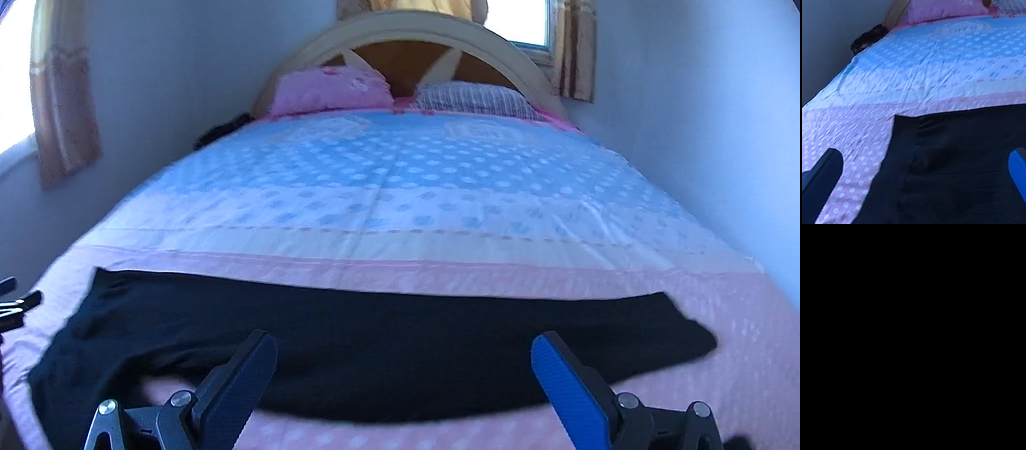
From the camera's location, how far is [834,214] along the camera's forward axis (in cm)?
25.3

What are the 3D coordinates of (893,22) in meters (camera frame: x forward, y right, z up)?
(1.821, -0.212, 0.872)

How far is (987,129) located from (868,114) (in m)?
0.28

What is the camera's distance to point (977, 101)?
422mm

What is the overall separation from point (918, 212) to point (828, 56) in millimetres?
1771

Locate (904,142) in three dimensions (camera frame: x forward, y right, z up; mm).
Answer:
(334, -16, -51)

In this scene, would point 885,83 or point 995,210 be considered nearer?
point 995,210

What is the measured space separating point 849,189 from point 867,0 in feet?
6.44

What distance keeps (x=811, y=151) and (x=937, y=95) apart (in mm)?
324

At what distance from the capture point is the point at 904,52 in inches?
32.54

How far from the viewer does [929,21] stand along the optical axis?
1.35 metres

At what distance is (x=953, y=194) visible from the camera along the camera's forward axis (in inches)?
9.14

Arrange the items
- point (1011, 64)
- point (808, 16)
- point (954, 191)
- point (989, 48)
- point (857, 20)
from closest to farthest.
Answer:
point (954, 191), point (1011, 64), point (989, 48), point (808, 16), point (857, 20)

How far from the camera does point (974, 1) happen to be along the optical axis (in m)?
1.27

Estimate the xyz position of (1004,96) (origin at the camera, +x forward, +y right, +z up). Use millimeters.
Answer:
(415, 203, 31)

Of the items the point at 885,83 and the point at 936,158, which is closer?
the point at 936,158

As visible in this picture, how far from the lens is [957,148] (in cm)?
29.8

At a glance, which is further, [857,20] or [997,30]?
[857,20]

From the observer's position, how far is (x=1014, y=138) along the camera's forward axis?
28.9 centimetres

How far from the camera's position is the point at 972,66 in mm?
576

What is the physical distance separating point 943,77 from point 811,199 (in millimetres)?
512

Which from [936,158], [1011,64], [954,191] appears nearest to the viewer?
[954,191]
